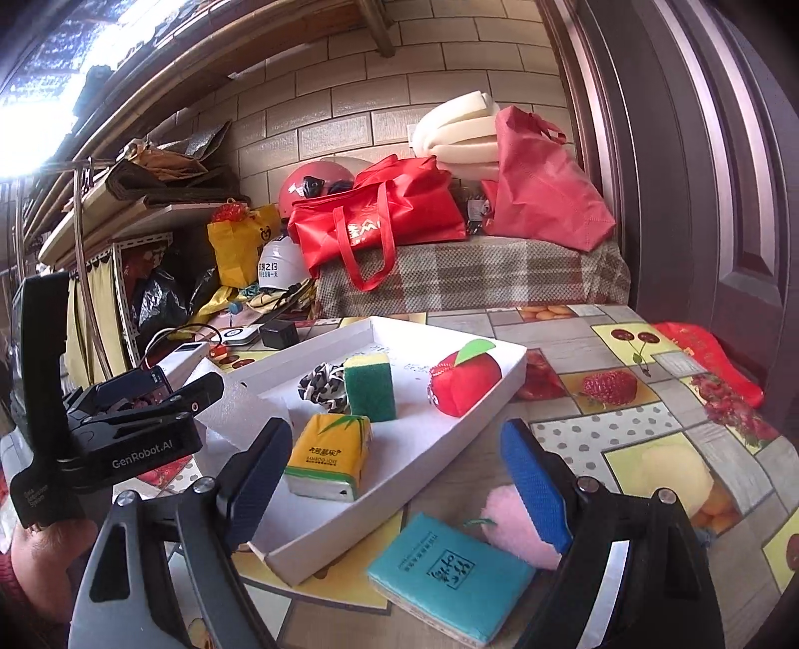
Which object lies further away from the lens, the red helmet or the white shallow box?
The red helmet
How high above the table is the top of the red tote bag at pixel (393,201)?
290 mm
